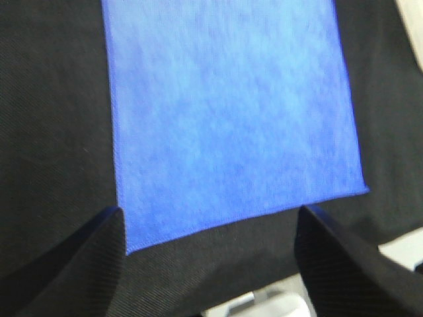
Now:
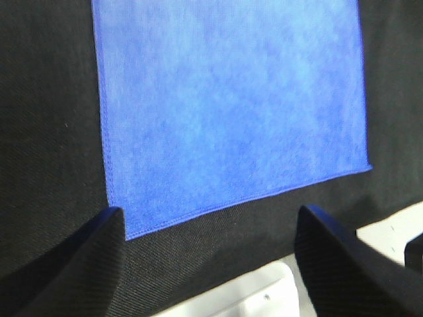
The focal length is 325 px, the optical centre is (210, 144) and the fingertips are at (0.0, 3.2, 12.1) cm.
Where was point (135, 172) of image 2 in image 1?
[143, 190]
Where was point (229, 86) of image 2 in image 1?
[224, 116]
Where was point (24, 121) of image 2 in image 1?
[52, 147]
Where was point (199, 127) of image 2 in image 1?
[199, 151]
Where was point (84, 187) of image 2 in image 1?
[99, 202]
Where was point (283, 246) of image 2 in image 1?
[285, 265]
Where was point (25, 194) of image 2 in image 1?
[50, 207]
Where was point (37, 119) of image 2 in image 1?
[62, 145]
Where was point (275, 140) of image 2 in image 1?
[270, 163]
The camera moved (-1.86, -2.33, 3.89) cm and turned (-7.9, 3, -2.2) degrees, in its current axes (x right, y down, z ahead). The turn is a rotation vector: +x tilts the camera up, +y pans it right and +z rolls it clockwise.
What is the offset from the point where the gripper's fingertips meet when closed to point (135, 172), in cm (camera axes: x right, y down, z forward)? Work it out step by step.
Match in image 1: (143, 190)
Lens distortion: small
Without the rotation = (143, 190) rotated by (7.9, -3, 2.2) degrees = (125, 142)
Disparity in y = 142 − 172 = -30 px
Pixels from centre = 142 − 144 = -2 px
Depth = (focal length × move down − pixels from centre × move ahead) ÷ disparity = (325 × (-2.33) − (-2) × 3.89) ÷ (-30) = (-757.25 − (-7.78)) ÷ (-30) = -749.47 ÷ (-30) = 25.0 cm
Right of the camera = (x − centre x) × depth ÷ focal length = (135 − 210) × 25.0 ÷ 325 = -5.8 cm
Down from the camera = (y − centre y) × depth ÷ focal length = (172 − 144) × 25.0 ÷ 325 = 2.2 cm
Offset = (right, down, depth) − fingertips = (-5.8, 2.2, 25.0) − (0.0, 3.2, 12.1) = (-5.8, -1.0, 12.9) cm
Is that point where the fingertips would close? no
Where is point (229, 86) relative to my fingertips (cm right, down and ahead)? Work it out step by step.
Match in image 1: (224, 116)
Lens distortion: small
Without the rotation = (224, 116) rotated by (7.9, -3, 2.2) degrees = (209, 70)
Disparity in x = 209 − 229 = -20 px
Pixels from centre = 209 − 210 = -1 px
Depth = (focal length × move right − pixels from centre × move ahead) ÷ disparity = (325 × (-1.86) − (-1) × 3.89) ÷ (-20) = (-604.5 − (-3.89)) ÷ (-20) = -600.61 ÷ (-20) = 30.0 cm
Right of the camera = (x − centre x) × depth ÷ focal length = (229 − 210) × 30.0 ÷ 325 = 1.8 cm
Down from the camera = (y − centre y) × depth ÷ focal length = (86 − 144) × 30.0 ÷ 325 = -5.4 cm
Offset = (right, down, depth) − fingertips = (1.8, -5.4, 30.0) − (0.0, 3.2, 12.1) = (1.8, -8.6, 17.9) cm
Is that point where the fingertips would close? no
